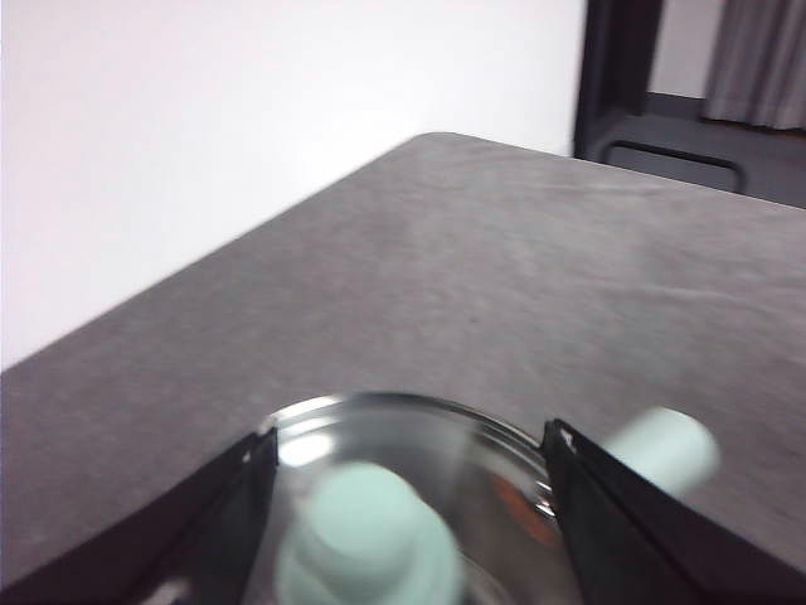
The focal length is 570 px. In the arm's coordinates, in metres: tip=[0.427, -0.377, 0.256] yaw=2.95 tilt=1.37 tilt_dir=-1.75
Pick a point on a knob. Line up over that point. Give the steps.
Knob: pixel (365, 537)
Spot straight below the gripper: (433, 582)
Gap right in the image ≈ -0.016 m
Gap up in the image ≈ 0.002 m
Image right, in the arm's axes = (cos(yaw), sin(yaw)) = (cos(2.95), sin(2.95)) = (-0.982, 0.190)
Image up, in the arm's axes = (-sin(yaw), cos(yaw)) = (-0.190, -0.982)
Move = gap right * image right + gap up * image up = -0.016 * (-0.982, 0.190) + 0.002 * (-0.190, -0.982) = (0.015, -0.005) m
Target = tip + move = (0.427, -0.377) + (0.015, -0.005) = (0.442, -0.382) m
Distance to move = sqrt(0.015^2 + (-0.005)^2) = 0.016 m
Lined up already (within 0.02 m)? 0.016 < 0.02, so yes
